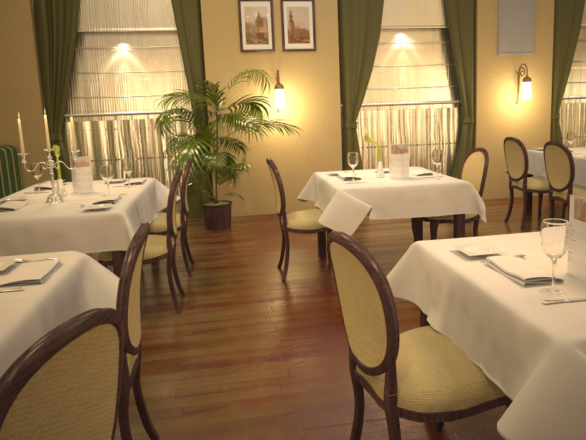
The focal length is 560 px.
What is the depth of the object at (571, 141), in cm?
593.1
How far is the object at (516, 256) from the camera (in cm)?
212.0
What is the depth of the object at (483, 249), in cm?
221.1
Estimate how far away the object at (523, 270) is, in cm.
195.4
